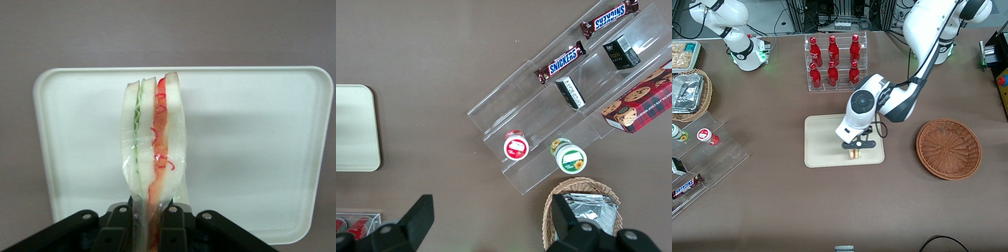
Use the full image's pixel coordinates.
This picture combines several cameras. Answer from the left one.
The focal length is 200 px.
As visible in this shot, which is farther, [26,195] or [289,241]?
[289,241]

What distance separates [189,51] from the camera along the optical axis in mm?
255

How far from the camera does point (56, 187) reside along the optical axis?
0.285 metres

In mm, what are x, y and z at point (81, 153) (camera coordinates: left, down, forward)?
(119, 34, 275)

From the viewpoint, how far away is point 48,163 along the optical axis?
0.277 m

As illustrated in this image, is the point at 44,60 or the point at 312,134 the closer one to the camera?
the point at 44,60

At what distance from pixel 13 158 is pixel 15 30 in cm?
16.3

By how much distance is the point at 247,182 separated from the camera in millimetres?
298

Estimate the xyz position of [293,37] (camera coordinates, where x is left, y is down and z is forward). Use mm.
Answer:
(-157, -116, 257)

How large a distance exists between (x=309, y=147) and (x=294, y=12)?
18.2 centimetres

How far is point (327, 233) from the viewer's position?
1.069 ft

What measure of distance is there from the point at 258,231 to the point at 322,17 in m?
0.311

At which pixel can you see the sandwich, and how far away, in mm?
(153, 152), 140 mm

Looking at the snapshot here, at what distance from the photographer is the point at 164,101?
16.1 centimetres

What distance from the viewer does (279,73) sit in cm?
26.6

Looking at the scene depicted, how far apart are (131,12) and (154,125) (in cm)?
16.8

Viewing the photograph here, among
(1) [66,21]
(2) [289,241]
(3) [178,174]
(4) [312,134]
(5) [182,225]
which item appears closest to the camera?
(5) [182,225]

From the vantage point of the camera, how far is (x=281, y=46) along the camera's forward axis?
25.8cm
